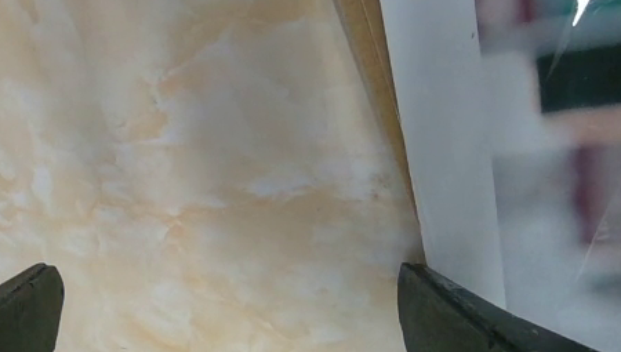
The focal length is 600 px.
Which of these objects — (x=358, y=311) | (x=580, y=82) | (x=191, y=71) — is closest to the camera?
(x=580, y=82)

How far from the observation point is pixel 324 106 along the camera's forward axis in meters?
0.138

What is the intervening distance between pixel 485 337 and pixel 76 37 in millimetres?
119

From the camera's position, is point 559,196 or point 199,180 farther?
point 199,180

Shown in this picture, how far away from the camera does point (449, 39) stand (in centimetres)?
12.3

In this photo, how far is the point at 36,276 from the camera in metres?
0.126

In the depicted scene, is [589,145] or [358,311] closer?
[589,145]

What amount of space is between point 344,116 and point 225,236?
0.052 m

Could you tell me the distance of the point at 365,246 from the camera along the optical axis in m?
0.153

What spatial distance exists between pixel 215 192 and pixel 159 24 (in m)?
0.046

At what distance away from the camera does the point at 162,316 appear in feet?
0.630

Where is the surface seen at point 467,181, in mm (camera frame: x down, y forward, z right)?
(1, 135, 33)

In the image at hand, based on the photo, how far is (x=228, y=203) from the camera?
6.31 inches

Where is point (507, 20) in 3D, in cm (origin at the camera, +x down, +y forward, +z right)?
(-2.9, 11.7, 3.6)

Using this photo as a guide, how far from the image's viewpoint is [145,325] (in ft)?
0.645

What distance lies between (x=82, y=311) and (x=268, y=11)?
0.436 feet

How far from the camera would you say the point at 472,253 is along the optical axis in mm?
144

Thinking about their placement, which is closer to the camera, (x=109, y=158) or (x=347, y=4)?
(x=347, y=4)

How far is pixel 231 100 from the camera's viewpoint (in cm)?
14.5

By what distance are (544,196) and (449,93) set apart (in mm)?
30

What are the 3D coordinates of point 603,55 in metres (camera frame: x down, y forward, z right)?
(-0.022, 0.116, 0.052)

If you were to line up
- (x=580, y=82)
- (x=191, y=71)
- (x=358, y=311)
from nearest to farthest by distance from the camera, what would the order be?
(x=580, y=82), (x=191, y=71), (x=358, y=311)

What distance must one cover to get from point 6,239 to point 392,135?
0.143m
